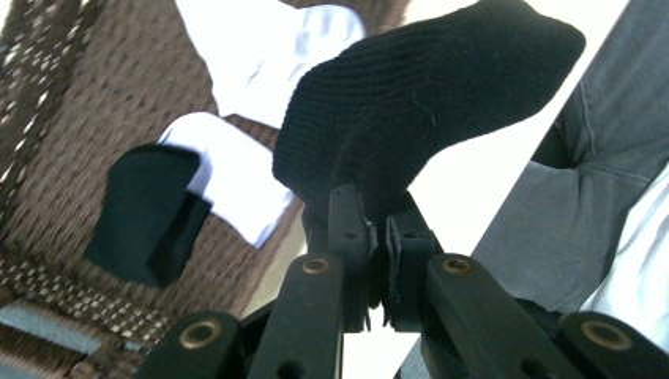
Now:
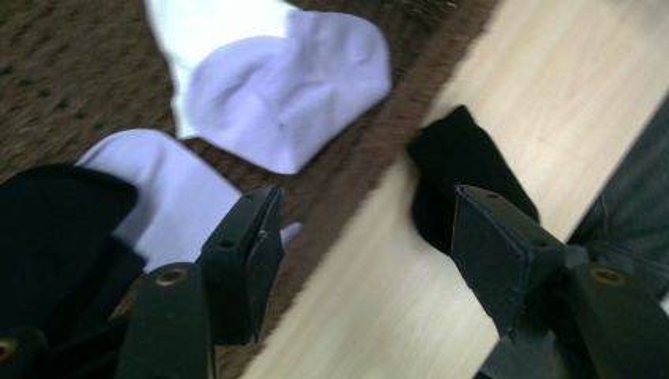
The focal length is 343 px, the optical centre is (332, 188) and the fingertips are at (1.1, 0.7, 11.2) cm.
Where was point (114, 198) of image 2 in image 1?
[185, 163]
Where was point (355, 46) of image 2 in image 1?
[337, 29]
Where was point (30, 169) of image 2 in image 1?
[129, 150]
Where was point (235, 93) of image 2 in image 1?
[254, 78]
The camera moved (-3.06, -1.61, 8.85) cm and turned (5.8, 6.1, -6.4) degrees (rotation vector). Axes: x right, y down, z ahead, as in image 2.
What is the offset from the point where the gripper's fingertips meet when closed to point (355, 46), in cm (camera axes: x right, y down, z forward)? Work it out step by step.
In image 1: (337, 29)
Lens distortion: small
Without the rotation = (337, 29) rotated by (-5.8, -6.1, 6.4) degrees = (316, 69)
Parallax in x = 316 - 355 = -39 px
Pixels from centre = 316 - 332 = -16 px
Depth = (focal length * move right - pixels from centre * move ahead) / parallax = (343 * (-3.06) - (-16) * 8.85) / (-39) = (-1049.58 - (-141.6)) / (-39) = -907.98 / (-39) = 23.3 cm
Right of the camera = (x - centre x) * depth / focal length = (355 - 332) * 23.3 / 343 = 1.6 cm
Down from the camera = (y - centre y) * depth / focal length = (46 - 188) * 23.3 / 343 = -9.6 cm
Offset = (right, down, depth) - fingertips = (1.6, -9.6, 23.3) - (1.1, 0.7, 11.2) = (0.5, -10.3, 12.1) cm
Between the fingers? no
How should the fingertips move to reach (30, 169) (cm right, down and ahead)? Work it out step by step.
In image 1: (129, 150)
Lens distortion: small
Without the rotation = (129, 150) rotated by (-5.8, -6.1, 6.4) degrees = (83, 158)
Parallax in x = 83 - 30 = 53 px
Pixels from centre = 83 - 332 = -249 px
Depth = (focal length * move right - pixels from centre * move ahead) / parallax = (343 * (-3.06) - (-249) * 8.85) / 53 = (-1049.58 - (-2203.65)) / 53 = 1154.07 / 53 = 21.8 cm
Right of the camera ~ -19.5 cm
Down from the camera ~ -1.2 cm
Offset = (right, down, depth) - fingertips = (-19.5, -1.2, 21.8) - (1.1, 0.7, 11.2) = (-20.6, -1.9, 10.6) cm
Between the fingers? no
